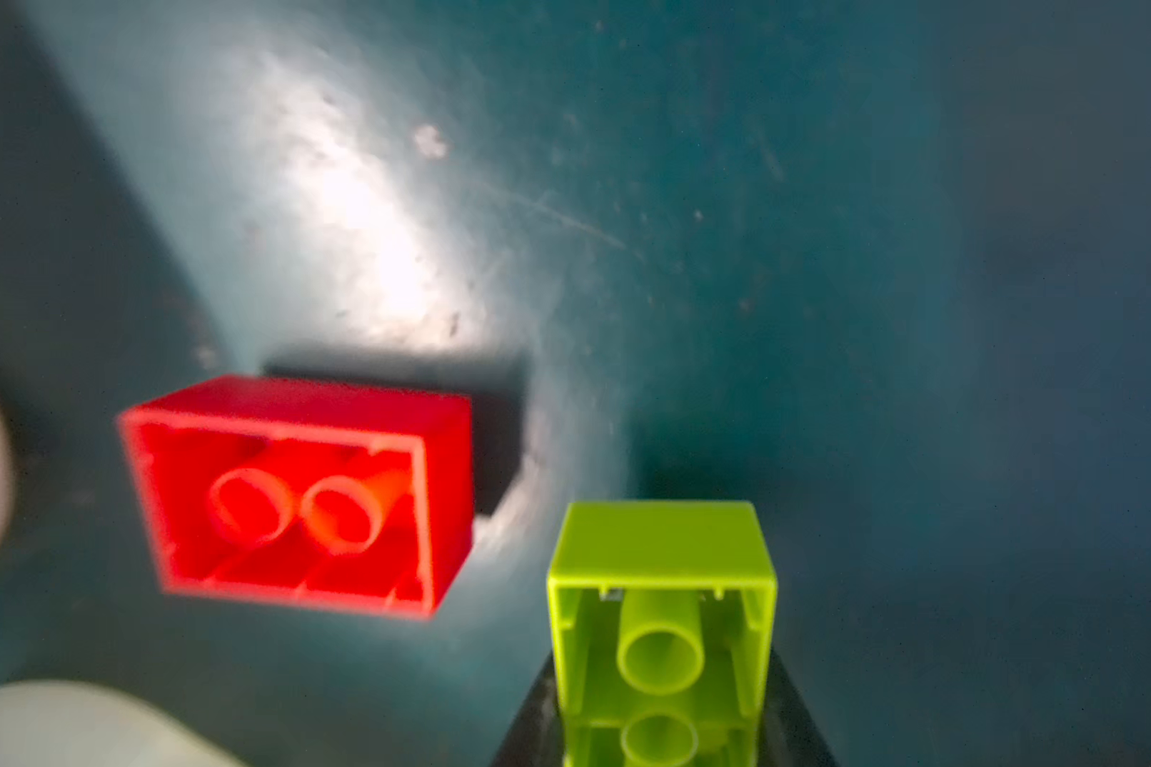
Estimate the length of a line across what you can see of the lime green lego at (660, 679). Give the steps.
Physical span ~ 3.1 cm
Edges: (558, 679), (765, 679)
Span in the image = 765 - 558 = 207 px
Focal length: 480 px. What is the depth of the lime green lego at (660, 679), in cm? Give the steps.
Depth = focal length * physical span / span in the image = 480 * 3.1 / 207 = 7.2 cm
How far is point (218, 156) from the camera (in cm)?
8.7
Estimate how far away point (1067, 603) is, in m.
0.11
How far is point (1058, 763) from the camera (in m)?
0.12
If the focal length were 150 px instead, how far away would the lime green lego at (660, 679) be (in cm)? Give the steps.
Depth = focal length * physical span / span in the image = 150 * 3.1 / 207 = 2.2 cm
